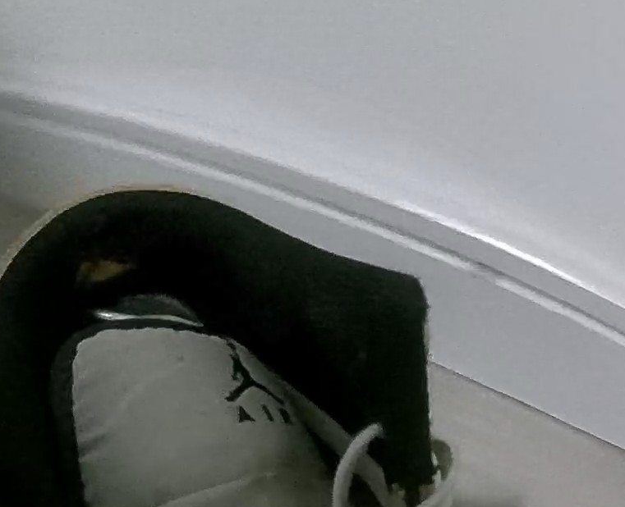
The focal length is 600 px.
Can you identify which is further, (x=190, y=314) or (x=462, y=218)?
(x=462, y=218)

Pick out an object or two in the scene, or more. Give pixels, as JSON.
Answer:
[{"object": "sneaker", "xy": [178, 426]}]

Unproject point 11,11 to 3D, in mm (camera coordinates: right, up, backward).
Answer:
(-121, 109, -223)

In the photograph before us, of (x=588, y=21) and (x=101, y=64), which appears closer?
(x=588, y=21)

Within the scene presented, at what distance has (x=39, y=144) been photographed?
24.8cm

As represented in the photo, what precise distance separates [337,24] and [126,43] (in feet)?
0.273

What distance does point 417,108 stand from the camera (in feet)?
0.644

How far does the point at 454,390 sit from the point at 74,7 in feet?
0.691

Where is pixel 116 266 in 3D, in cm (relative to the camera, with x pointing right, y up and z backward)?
(-4.5, -0.2, -13.6)

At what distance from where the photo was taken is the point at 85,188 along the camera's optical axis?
0.254 meters

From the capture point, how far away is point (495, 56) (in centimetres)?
17.6

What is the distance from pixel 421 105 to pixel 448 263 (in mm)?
56

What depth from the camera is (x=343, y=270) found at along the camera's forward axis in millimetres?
118

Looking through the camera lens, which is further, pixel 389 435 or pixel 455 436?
pixel 455 436

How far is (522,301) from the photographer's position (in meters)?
0.208

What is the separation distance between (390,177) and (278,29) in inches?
2.54

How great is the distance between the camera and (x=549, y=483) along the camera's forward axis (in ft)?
0.672

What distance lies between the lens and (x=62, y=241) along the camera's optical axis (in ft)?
0.428
